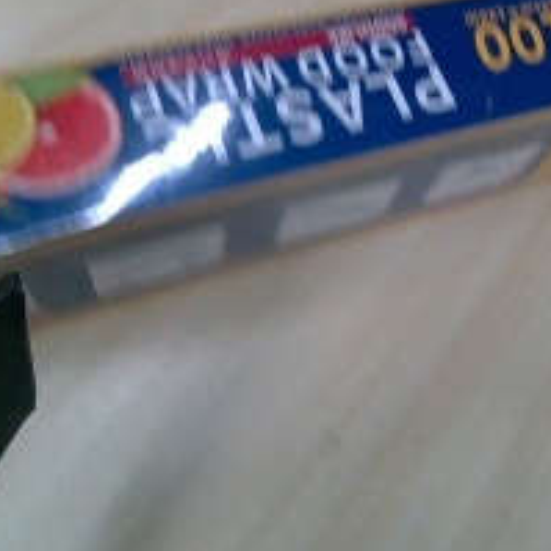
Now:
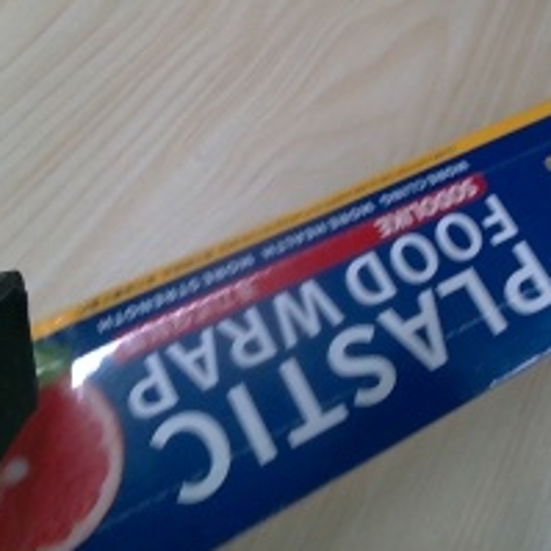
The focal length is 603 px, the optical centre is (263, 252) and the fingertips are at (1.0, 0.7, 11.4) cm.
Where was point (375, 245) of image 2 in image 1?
[321, 43]
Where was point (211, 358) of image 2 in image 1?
[191, 88]
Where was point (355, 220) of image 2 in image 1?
[311, 28]
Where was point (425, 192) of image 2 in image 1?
[366, 18]
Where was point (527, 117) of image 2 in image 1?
out of view
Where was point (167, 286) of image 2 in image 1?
[168, 48]
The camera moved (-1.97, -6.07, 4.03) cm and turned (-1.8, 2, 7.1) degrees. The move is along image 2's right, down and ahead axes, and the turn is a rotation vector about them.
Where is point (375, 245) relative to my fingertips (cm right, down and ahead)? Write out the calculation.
Same point in image 1: (321, 43)
Lens distortion: small
Corrected for the turn = (321, 43) rotated by (1.8, -2, -7.1) degrees = (273, 18)
Parallax in y = 18 - 245 = -227 px
Pixels from centre = 18 - 252 = -234 px
Depth = (focal length * move down - pixels from centre * move ahead) / parallax = (603 * (-6.07) - (-234) * 4.03) / (-227) = (-3660.21 - (-943.02)) / (-227) = -2717.19 / (-227) = 12.0 cm
Right of the camera = (x - centre x) * depth / focal length = (375 - 263) * 12.0 / 603 = 2.2 cm
Down from the camera = (y - centre y) * depth / focal length = (245 - 252) * 12.0 / 603 = -0.1 cm
Offset = (right, down, depth) - fingertips = (2.2, -0.1, 12.0) - (1.0, 0.7, 11.4) = (1.2, -0.8, 0.6) cm
Would closing now pinch that exact spot? maybe
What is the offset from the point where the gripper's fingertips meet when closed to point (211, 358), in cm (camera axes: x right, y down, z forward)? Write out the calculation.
Same point in image 1: (191, 88)
Lens distortion: small
Corrected for the turn = (191, 88) rotated by (1.8, -2, -7.1) degrees = (148, 78)
Parallax in y = 78 - 358 = -280 px
Pixels from centre = 78 - 252 = -174 px
Depth = (focal length * move down - pixels from centre * move ahead) / parallax = (603 * (-6.07) - (-174) * 4.03) / (-280) = (-3660.21 - (-701.22)) / (-280) = -2958.99 / (-280) = 10.6 cm
Right of the camera = (x - centre x) * depth / focal length = (211 - 263) * 10.6 / 603 = -0.9 cm
Down from the camera = (y - centre y) * depth / focal length = (358 - 252) * 10.6 / 603 = 1.9 cm
Offset = (right, down, depth) - fingertips = (-0.9, 1.9, 10.6) - (1.0, 0.7, 11.4) = (-1.9, 1.2, -0.8) cm
Would closing now pinch that exact spot? yes
